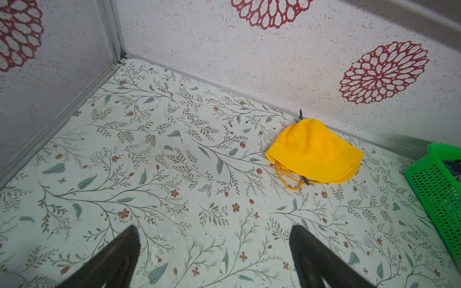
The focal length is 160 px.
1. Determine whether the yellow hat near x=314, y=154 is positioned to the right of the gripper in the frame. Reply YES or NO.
YES
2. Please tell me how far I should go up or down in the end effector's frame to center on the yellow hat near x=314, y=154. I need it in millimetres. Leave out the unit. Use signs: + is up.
-127
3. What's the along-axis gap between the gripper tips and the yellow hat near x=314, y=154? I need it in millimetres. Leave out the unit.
296
